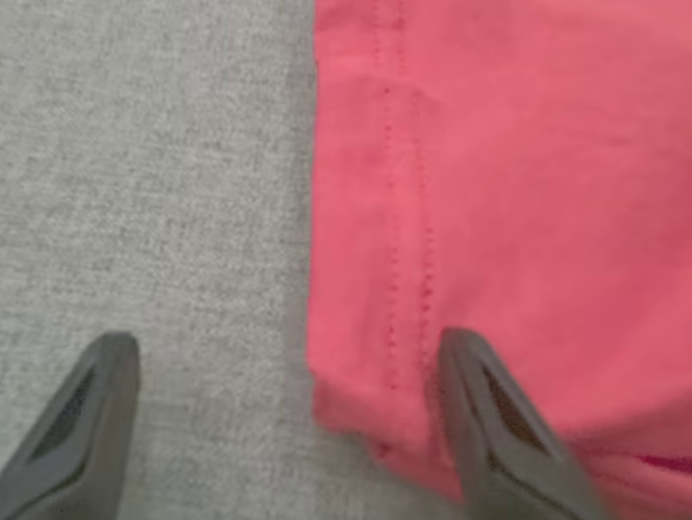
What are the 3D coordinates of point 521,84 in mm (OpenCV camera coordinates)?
(33, -33, 149)

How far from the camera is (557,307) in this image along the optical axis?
11.9cm

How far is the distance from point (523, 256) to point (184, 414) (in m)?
0.06

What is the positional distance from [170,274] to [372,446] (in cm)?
4.2

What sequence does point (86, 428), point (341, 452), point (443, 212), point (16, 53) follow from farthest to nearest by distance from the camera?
point (16, 53) > point (443, 212) > point (341, 452) > point (86, 428)

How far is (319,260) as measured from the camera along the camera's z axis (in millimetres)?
116

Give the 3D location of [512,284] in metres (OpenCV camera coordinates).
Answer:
(0.026, 0.004, 0.120)

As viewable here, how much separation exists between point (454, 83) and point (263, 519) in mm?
90

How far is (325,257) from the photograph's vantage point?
0.382 ft

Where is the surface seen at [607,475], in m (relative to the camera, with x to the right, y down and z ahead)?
(0.035, 0.029, 0.103)

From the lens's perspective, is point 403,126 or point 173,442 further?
point 403,126

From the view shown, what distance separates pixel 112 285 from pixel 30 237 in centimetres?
1.7

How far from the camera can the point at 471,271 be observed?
0.397 ft

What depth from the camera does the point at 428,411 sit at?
0.10 metres

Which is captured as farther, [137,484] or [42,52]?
[42,52]

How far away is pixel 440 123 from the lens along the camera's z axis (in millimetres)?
141

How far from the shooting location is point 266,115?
148mm

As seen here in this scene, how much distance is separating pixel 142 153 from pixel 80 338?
4.1 cm

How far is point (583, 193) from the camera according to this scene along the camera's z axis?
13.1 cm

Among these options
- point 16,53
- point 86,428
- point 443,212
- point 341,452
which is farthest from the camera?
point 16,53

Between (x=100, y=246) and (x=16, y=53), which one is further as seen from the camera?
(x=16, y=53)

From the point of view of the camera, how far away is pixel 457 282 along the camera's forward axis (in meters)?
0.12
